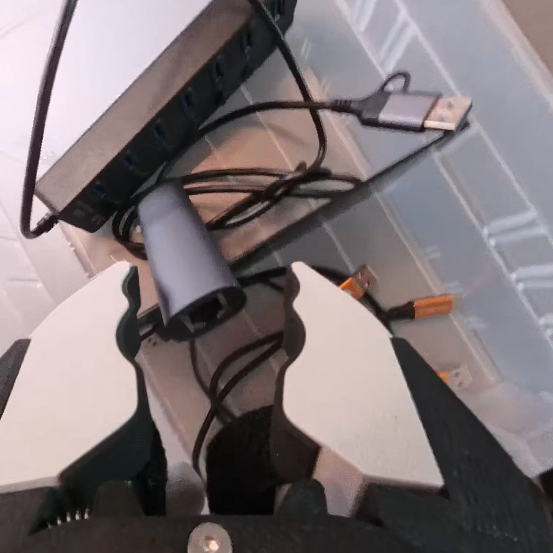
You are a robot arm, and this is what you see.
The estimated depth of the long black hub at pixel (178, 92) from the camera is 181 millimetres.
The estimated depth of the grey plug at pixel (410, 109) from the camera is 167 millimetres.
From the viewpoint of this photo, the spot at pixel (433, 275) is 235 millimetres away.
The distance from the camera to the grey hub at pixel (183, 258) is 153 millimetres.
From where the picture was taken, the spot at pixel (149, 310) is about 187 millimetres away.
